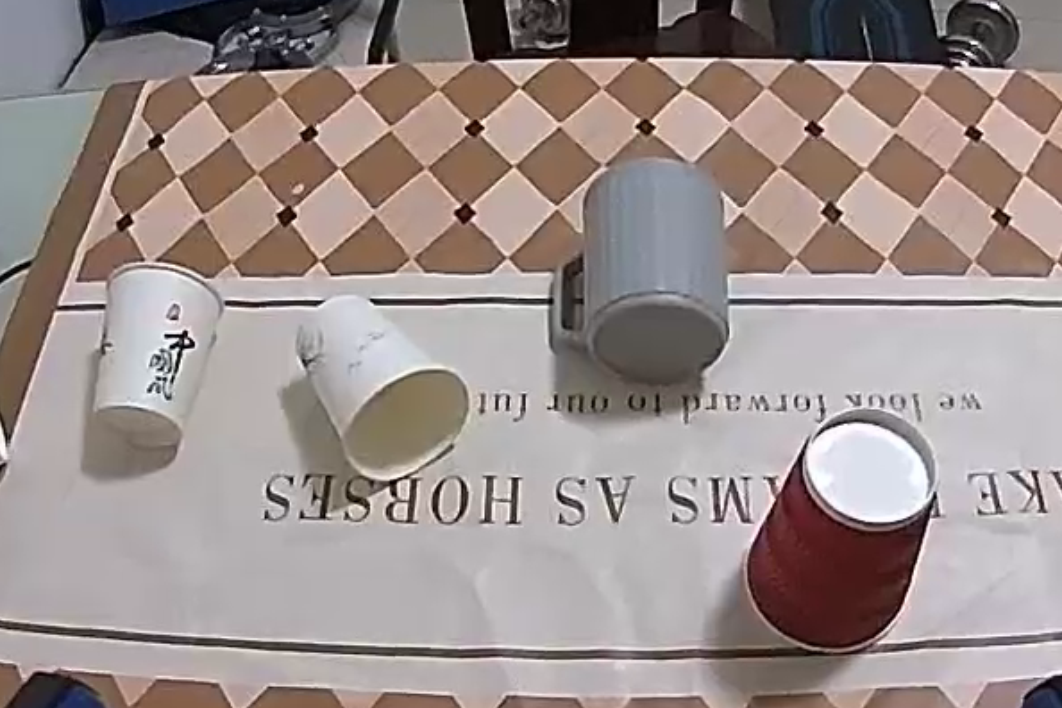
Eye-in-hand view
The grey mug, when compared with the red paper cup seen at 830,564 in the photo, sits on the left.
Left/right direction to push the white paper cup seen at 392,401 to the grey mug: right.
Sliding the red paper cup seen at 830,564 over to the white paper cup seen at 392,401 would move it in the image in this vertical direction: up.
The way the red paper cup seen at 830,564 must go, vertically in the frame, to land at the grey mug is up.
